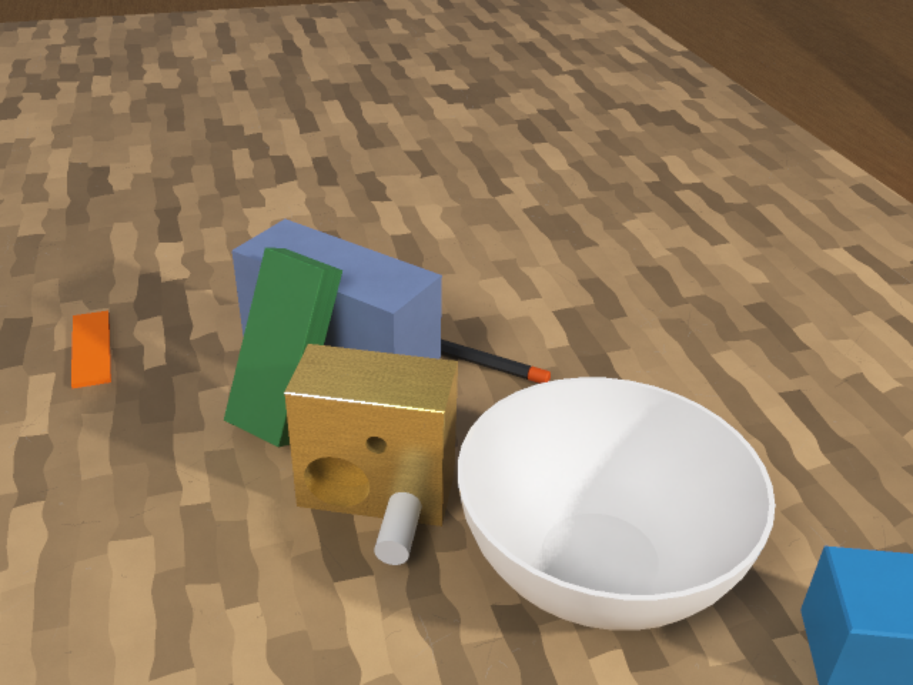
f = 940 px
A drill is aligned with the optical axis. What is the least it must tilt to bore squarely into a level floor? 54 deg.
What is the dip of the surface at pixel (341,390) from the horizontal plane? 0 deg.
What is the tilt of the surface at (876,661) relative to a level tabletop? 90 deg.
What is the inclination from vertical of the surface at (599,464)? 40 deg.
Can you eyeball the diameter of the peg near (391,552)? 0.020 m.
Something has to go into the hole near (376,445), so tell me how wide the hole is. 0.013 m.
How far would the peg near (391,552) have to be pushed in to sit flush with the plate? 0.039 m.
